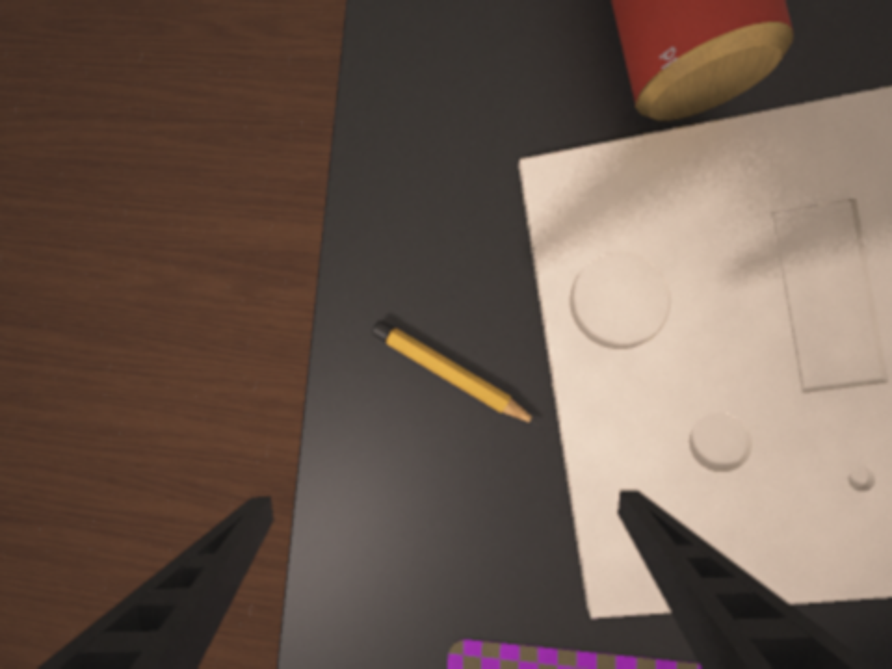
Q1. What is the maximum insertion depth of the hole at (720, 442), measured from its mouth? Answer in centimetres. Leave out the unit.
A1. 0.4

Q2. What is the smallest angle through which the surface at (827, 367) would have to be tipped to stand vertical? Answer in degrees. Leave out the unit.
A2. 90

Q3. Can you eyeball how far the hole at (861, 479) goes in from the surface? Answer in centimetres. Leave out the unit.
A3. 0.4

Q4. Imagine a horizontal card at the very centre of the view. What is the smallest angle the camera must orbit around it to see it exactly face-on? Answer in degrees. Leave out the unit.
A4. 7

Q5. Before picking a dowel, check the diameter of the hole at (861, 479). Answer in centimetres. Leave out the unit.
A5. 1.0

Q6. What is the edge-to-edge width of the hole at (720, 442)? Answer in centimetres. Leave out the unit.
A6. 2.6

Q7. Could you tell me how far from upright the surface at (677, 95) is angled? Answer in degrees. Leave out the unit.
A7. 0

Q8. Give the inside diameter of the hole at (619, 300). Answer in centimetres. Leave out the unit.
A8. 4.4

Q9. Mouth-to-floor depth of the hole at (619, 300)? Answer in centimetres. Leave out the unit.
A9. 0.4

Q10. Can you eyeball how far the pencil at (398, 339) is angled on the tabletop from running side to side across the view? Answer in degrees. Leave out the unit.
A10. 30

